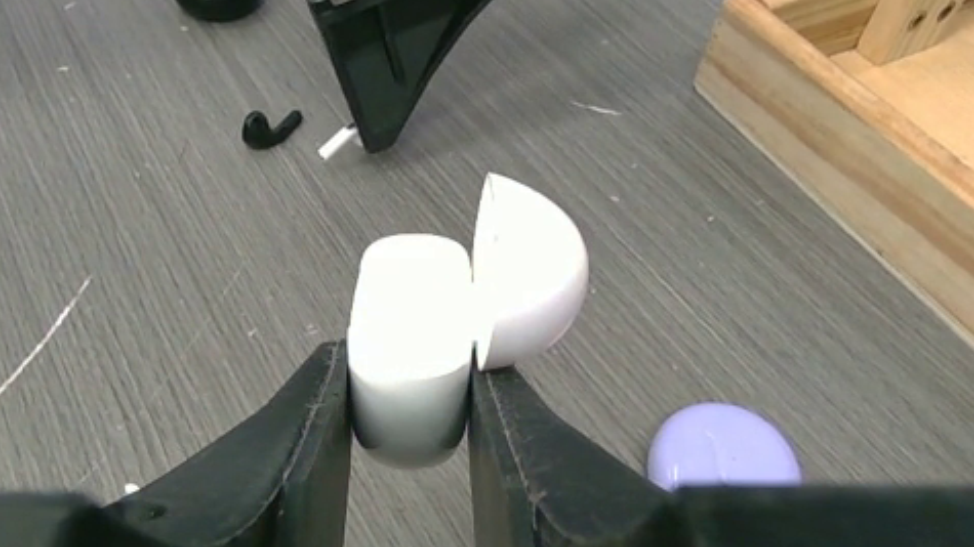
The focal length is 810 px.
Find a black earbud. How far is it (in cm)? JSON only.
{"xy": [269, 130], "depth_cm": 37.1}
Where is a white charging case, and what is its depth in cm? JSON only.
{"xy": [411, 330], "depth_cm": 12.9}
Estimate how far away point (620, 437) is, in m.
0.29
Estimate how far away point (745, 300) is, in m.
0.33
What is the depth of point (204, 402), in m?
0.29
